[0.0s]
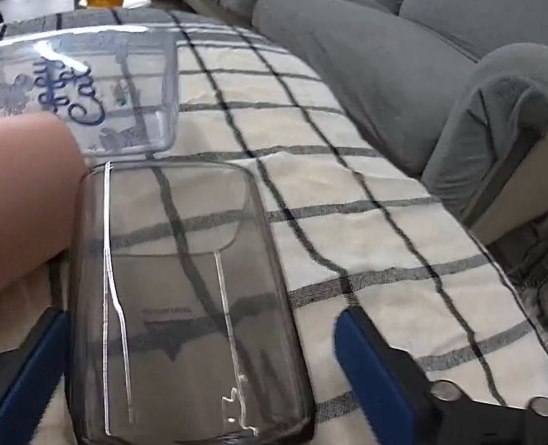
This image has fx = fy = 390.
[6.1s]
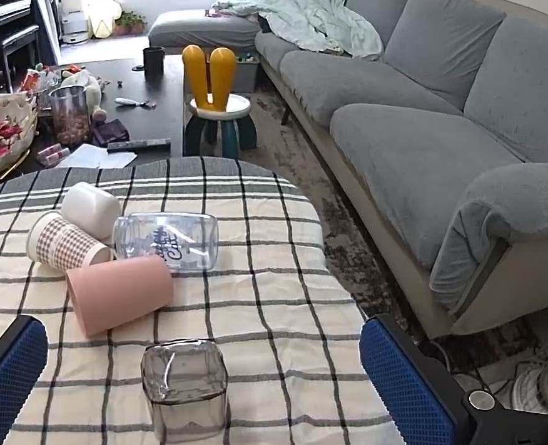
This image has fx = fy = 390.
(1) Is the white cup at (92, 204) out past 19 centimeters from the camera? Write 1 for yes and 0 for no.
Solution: 1
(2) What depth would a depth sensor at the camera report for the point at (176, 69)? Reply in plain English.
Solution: It's roughly 144.1 centimeters from the lens.
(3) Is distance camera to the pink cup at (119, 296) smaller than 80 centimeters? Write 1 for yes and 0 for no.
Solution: 1
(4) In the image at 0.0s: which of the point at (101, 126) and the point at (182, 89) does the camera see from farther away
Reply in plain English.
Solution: The point at (182, 89) is deeper.
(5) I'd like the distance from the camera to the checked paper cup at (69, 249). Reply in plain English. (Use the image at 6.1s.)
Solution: Its depth is about 39.7 centimeters.
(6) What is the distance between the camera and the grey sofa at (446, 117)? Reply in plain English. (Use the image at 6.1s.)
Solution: The grey sofa at (446, 117) sits about 124.8 centimeters away.
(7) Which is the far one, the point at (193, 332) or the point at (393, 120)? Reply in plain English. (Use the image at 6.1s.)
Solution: The point at (393, 120), by depth.
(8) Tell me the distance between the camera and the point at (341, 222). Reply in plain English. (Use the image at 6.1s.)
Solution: Roughly 138.3 centimeters.
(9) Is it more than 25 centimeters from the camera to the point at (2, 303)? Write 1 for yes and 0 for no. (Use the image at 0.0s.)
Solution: 0
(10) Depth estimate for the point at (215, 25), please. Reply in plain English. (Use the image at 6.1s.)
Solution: Roughly 229.6 centimeters.
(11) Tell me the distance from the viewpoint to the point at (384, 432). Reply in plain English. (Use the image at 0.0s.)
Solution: Somewhere near 8.0 centimeters.
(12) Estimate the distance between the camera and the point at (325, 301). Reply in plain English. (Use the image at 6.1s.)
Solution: Close to 44.8 centimeters.
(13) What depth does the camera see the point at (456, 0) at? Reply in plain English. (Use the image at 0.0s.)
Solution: Estimated at 98.2 centimeters.
